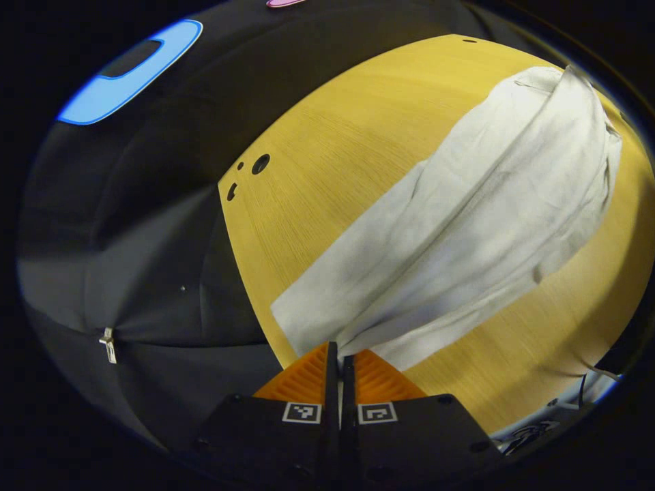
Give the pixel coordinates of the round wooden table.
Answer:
(342, 151)

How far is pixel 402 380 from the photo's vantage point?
0.076 meters

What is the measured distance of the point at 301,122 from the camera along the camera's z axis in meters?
0.282

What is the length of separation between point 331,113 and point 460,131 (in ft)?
0.623

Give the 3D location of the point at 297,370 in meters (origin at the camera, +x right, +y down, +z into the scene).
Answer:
(-0.016, 0.068, 0.088)

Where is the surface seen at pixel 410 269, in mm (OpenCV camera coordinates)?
(52, 17, 129)

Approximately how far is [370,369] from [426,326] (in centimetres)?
5.3

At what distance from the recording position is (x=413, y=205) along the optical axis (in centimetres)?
13.5

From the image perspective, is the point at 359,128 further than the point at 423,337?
Yes

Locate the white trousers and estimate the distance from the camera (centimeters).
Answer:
[485, 212], 10.4 centimeters

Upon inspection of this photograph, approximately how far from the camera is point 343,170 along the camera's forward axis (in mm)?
200

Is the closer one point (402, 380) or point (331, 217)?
point (402, 380)

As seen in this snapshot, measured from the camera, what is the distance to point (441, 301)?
116mm

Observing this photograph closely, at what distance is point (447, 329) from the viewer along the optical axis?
111mm

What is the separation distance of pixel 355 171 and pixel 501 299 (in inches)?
6.60

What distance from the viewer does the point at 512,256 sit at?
0.093 metres

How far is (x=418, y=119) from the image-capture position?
0.163m

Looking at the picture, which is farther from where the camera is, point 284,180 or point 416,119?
point 284,180

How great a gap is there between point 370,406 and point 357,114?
290 millimetres
